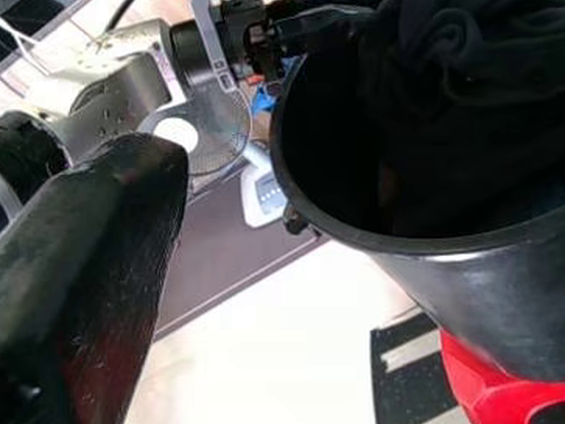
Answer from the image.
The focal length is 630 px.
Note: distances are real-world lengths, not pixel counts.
The estimated distance from the spot at (94, 141) to the spot at (497, 208) is 264 millimetres.
Relative to the camera, the spot at (307, 95) sits at a depth of 459 millimetres.
Relative to the camera, the spot at (3, 250) sits at a depth of 67 millimetres.
Comparing how far the spot at (59, 278) and the spot at (497, 208) are from the camera, the farther is the spot at (497, 208).
The camera is separated from the spot at (150, 310) by 87 millimetres.
The scene depth at the spot at (67, 161) is 353 millimetres.
The spot at (59, 278) lies at a distance from the spot at (150, 310) of about 24 millimetres.
The camera is separated from the spot at (94, 141) by 369 millimetres.
